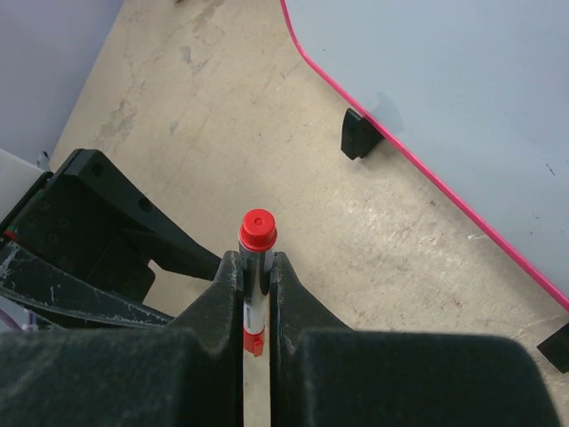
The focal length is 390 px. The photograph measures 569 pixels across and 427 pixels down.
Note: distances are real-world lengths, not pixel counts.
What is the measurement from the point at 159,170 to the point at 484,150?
34.3 centimetres

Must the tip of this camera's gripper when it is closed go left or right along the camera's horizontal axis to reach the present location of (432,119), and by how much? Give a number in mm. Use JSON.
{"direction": "right", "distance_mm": 76}

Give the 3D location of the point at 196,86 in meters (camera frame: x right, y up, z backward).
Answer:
(-0.095, 0.137, -0.415)

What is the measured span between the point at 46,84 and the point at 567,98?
73.8cm

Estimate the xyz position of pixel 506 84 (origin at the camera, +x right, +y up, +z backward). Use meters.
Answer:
(0.069, 0.040, -0.125)

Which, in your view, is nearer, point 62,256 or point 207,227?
point 62,256

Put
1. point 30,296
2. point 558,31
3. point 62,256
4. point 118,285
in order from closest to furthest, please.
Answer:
point 558,31 < point 30,296 < point 62,256 < point 118,285

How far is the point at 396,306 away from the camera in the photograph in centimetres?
22.1

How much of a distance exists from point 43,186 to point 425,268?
0.698 feet

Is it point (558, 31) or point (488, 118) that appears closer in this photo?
point (558, 31)

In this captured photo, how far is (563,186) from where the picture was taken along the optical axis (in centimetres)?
12.5

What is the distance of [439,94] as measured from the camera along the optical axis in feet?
0.53

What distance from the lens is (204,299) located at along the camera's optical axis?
9.9 centimetres

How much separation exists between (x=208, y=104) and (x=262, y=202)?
0.481ft

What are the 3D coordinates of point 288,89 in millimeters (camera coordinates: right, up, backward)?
(3, 103, -324)

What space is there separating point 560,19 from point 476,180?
0.08 m

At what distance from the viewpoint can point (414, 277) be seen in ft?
0.72

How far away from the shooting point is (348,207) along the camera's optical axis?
0.845ft

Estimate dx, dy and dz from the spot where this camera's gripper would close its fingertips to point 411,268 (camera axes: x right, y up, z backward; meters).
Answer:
(0.082, -0.003, -0.074)

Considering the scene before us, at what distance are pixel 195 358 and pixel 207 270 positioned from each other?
20.7 cm

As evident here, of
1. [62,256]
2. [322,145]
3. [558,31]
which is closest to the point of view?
[558,31]

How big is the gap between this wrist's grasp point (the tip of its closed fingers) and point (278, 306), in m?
0.05

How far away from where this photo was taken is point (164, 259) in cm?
24.6

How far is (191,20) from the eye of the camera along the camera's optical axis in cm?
46.2

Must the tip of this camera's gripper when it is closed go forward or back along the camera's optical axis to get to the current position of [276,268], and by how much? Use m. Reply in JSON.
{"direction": "back", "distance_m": 0.019}

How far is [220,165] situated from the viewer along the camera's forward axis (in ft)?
1.16

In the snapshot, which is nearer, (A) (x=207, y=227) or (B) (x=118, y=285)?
(B) (x=118, y=285)
